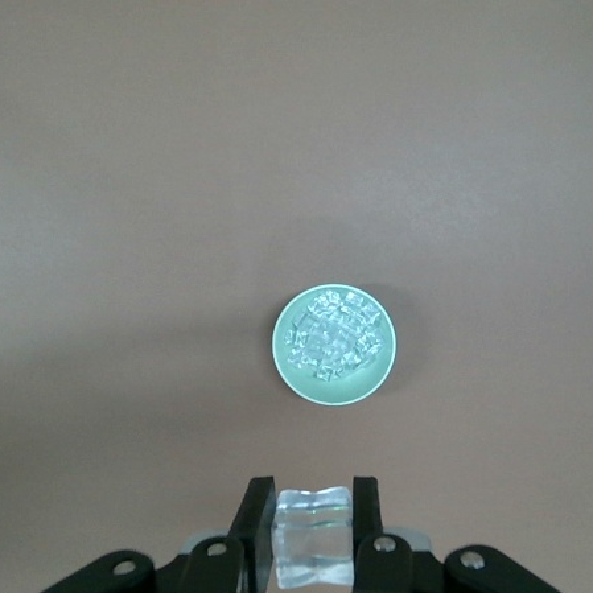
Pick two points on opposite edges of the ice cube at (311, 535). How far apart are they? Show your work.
True size ≈ 2.4 cm
Opposite edges: (311, 492), (313, 584)
Apparent size = √((313 - 311)² + (584 - 492)²) = 92 px
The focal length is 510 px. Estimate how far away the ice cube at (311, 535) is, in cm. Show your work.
Distance from the camera = focal length × true size / apparent size = 510 × 2.4 / 92 = 13.3 cm
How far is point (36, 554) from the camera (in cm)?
64.9
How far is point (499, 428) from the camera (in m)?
0.620
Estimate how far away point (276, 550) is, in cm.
14.2
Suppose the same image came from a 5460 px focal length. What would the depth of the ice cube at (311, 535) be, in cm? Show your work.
Distance from the camera = focal length × true size / apparent size = 5460 × 2.4 / 92 = 142.4 cm
